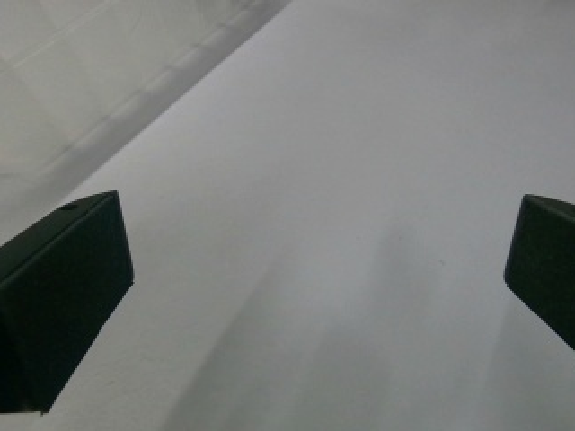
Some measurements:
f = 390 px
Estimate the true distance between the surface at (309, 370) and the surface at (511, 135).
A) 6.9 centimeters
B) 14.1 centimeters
B
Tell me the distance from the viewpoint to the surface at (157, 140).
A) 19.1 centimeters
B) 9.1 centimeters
A
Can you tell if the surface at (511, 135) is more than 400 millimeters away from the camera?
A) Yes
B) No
B
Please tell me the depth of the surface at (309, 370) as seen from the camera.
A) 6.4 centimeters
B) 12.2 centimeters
B
